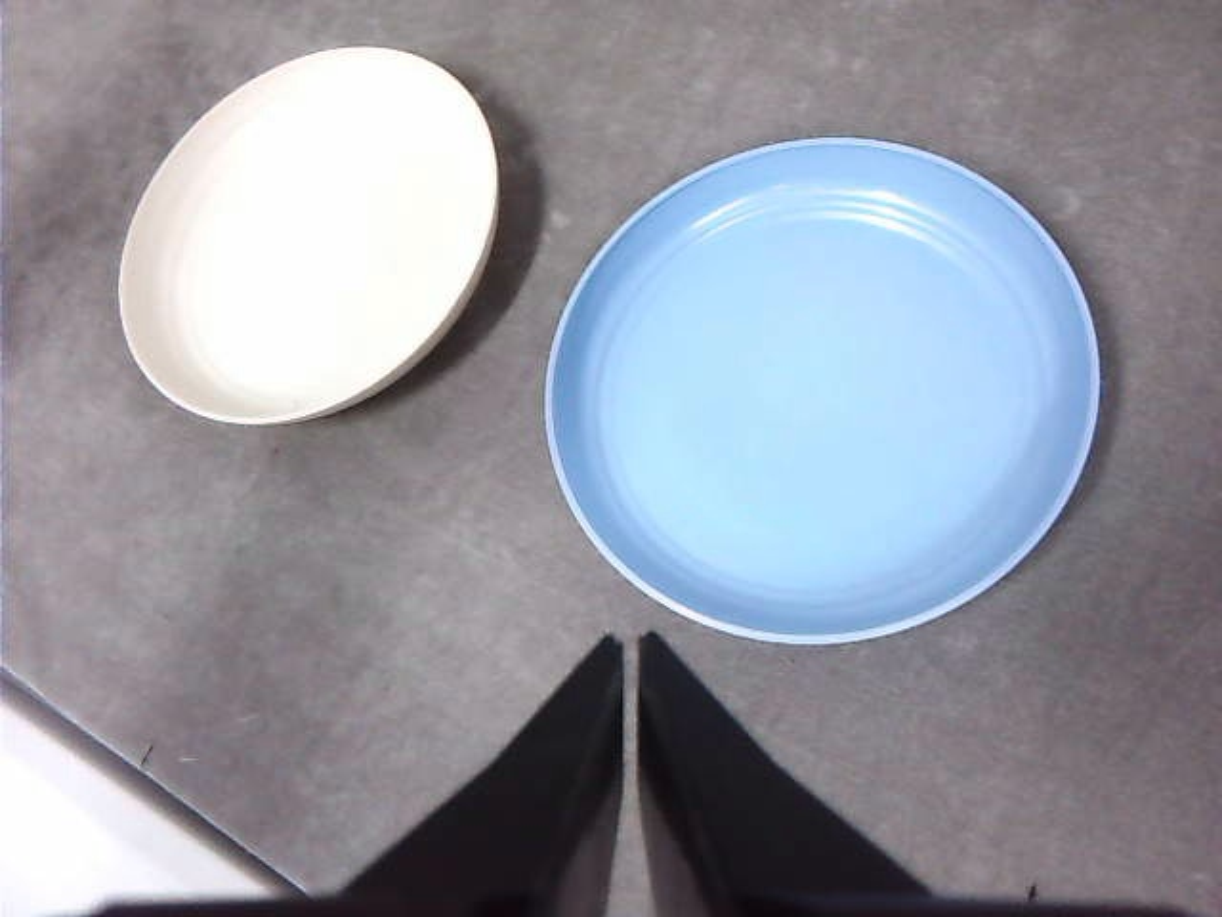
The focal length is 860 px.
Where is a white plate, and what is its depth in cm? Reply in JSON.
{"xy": [312, 230], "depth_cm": 43.3}
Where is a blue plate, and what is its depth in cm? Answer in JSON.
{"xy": [825, 363], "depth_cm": 34.0}
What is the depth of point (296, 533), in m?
0.388
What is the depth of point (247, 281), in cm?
43.2
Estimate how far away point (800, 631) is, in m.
0.299
